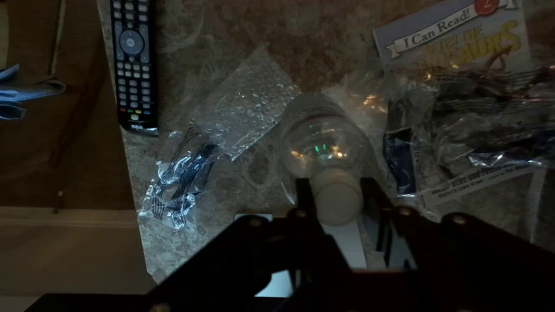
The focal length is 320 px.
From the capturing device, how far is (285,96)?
38.8cm

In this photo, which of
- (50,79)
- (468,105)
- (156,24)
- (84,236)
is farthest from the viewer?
(84,236)

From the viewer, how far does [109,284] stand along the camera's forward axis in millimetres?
837

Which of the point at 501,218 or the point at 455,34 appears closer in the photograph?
the point at 455,34

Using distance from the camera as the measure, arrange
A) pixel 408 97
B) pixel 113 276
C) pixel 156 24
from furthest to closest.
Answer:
pixel 113 276 → pixel 156 24 → pixel 408 97

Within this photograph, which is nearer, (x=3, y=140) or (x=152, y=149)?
(x=152, y=149)

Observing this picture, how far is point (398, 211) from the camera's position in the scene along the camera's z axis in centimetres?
12.8

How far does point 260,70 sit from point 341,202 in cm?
25.7

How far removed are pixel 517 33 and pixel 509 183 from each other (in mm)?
184

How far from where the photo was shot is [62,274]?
87.7 cm

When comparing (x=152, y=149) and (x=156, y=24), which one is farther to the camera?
(x=152, y=149)

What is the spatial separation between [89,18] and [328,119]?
988mm

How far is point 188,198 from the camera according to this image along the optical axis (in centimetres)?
42.4

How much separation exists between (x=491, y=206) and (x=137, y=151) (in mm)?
485

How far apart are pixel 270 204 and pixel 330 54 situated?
21.6 cm

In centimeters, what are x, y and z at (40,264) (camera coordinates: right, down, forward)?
(-69.5, 30.9, 92.6)

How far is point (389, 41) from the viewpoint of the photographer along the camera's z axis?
0.360 m

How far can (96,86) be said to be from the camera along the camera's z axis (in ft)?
3.194

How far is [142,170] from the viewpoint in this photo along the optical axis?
449mm

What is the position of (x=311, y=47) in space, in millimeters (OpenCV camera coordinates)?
(37, -130, 373)

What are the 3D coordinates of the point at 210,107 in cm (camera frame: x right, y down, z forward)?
(-8.8, -6.4, 40.1)

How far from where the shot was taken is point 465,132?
34.6 centimetres

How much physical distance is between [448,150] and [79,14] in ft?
3.404
